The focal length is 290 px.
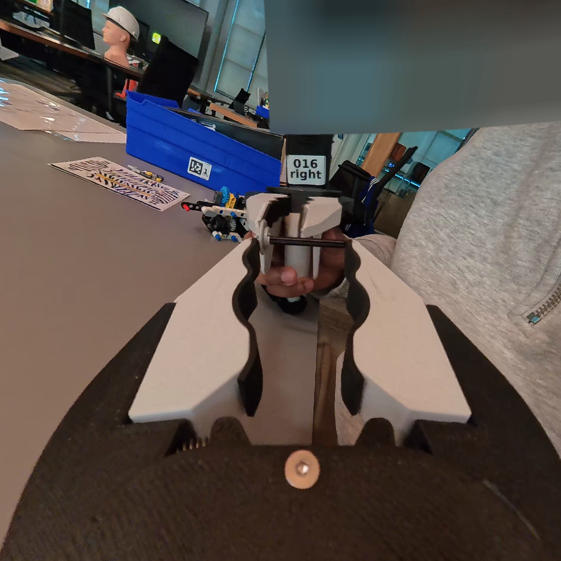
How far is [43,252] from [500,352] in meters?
0.339

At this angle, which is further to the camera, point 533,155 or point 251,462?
point 533,155

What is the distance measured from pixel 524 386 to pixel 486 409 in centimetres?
12.7

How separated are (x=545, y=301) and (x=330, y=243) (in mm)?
128

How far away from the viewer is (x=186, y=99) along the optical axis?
12.689 feet

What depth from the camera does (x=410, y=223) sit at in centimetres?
25.6

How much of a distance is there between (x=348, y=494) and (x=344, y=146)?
16.912 ft

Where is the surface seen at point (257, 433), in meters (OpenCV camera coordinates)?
(-0.013, 0.094, 0.187)

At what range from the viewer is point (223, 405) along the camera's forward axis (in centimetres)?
6.8

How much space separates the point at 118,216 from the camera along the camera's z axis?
1.155 ft

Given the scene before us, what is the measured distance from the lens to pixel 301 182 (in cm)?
29.8

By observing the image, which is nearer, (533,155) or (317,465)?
(317,465)

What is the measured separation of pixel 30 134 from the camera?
0.459m

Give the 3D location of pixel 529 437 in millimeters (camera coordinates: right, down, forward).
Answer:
(50, 31, 55)

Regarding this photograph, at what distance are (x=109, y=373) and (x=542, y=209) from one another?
233 mm

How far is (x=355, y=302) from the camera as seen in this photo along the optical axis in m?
0.105

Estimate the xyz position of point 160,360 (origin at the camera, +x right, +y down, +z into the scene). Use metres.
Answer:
(-0.029, 0.020, 0.078)

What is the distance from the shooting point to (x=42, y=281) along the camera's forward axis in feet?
0.751

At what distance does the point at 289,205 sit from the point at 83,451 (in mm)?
215

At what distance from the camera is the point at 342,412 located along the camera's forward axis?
0.216 m

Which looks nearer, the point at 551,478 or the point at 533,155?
the point at 551,478
